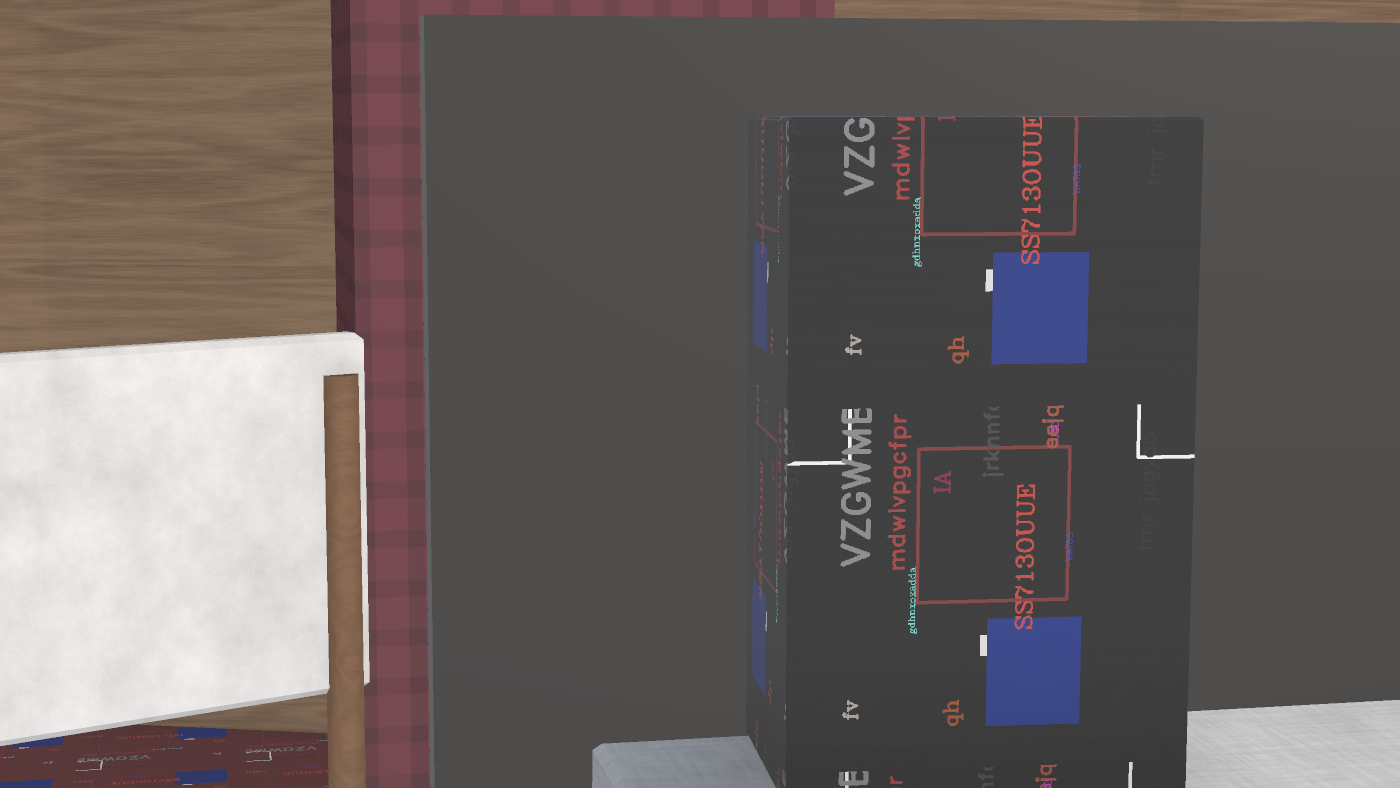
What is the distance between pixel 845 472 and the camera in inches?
20.06

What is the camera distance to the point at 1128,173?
509mm

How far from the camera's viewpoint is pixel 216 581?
168.6 centimetres

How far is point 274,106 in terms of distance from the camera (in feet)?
12.077

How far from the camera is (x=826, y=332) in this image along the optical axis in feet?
1.657

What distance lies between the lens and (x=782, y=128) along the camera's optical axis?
50.8 cm

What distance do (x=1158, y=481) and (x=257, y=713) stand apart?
343.3 cm

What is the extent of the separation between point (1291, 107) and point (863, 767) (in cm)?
51.6

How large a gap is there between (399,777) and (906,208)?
2.292 metres

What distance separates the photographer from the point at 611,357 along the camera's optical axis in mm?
902

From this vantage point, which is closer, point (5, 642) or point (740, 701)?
point (740, 701)

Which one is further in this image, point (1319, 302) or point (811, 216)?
point (1319, 302)

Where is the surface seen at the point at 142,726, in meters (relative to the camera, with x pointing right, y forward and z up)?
(-0.922, 3.837, -0.550)

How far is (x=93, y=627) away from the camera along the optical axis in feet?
5.363

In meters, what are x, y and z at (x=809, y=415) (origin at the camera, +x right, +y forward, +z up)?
(0.024, 0.507, -0.005)

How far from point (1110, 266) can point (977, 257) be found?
0.030 meters

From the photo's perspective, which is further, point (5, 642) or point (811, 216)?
point (5, 642)

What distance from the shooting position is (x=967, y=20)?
915 mm

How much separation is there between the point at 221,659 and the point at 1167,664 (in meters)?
1.263

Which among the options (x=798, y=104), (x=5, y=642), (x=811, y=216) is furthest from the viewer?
(x=5, y=642)

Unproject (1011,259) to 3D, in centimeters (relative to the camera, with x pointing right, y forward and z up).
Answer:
(6.8, 50.8, 2.9)

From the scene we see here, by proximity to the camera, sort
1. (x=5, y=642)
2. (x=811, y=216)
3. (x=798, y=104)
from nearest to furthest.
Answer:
1. (x=811, y=216)
2. (x=798, y=104)
3. (x=5, y=642)

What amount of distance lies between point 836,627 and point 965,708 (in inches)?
1.39
